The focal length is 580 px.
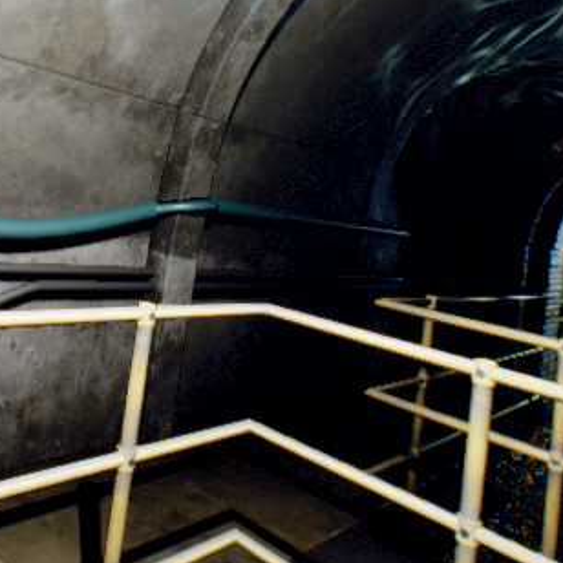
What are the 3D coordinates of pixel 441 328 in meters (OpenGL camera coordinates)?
(2.18, -0.54, -9.42)

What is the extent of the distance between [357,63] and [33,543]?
4014 mm

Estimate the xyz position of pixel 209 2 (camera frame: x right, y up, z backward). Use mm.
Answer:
(-437, 1732, -3369)

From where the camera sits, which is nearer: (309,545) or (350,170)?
(309,545)

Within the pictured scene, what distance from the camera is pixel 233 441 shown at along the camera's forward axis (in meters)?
4.48

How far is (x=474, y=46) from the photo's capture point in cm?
555

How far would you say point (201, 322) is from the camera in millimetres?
4497

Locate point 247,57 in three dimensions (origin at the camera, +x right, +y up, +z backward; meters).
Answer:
(-0.22, 1.45, -3.62)

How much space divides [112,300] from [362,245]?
3.12 meters

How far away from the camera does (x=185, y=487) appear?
3.66 m

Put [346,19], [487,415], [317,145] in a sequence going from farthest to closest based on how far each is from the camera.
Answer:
[317,145]
[346,19]
[487,415]

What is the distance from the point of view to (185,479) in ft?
12.3

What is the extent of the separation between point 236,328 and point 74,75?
2.50 m

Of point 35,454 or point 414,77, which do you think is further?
point 414,77

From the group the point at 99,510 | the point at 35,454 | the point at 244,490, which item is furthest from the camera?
the point at 244,490

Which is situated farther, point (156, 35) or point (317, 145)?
point (317, 145)

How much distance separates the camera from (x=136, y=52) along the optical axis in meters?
3.23

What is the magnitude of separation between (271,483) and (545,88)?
21.4 ft

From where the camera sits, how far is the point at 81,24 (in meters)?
2.87

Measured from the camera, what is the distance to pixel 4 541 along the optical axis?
274 cm

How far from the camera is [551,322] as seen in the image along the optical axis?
32.5 ft

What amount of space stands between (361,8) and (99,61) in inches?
85.1

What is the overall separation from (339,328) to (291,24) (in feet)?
8.20
